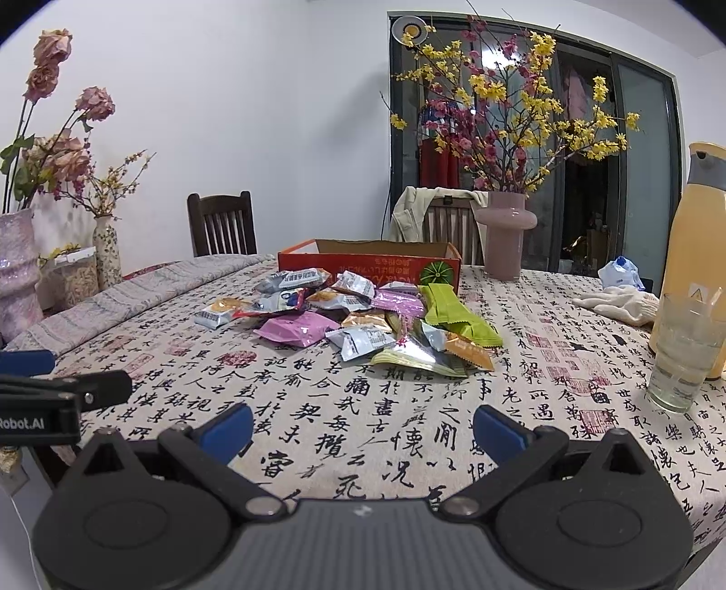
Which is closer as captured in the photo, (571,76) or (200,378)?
(200,378)

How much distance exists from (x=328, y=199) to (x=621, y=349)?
1.953 metres

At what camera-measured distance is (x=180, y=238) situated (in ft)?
3.362

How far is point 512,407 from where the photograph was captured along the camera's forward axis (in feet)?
0.859

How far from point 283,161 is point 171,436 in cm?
195.4

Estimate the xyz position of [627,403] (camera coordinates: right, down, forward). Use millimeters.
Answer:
(255, 74, 247)

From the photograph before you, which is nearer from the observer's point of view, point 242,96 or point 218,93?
point 218,93

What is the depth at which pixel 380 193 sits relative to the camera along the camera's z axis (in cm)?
201.3

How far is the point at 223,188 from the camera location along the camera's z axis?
4.027 ft

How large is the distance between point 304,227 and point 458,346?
1.944 m

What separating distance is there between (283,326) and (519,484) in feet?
1.115

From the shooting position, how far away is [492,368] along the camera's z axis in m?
0.316

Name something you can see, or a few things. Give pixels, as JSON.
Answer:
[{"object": "dark glass door", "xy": [644, 159]}]

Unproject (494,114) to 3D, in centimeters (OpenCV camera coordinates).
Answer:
(28.1, -46.0, 58.5)

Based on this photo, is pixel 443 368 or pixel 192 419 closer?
pixel 192 419

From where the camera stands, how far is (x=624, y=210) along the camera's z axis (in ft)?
5.805

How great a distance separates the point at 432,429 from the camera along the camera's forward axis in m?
0.226

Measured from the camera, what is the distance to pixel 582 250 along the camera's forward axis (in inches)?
131.17
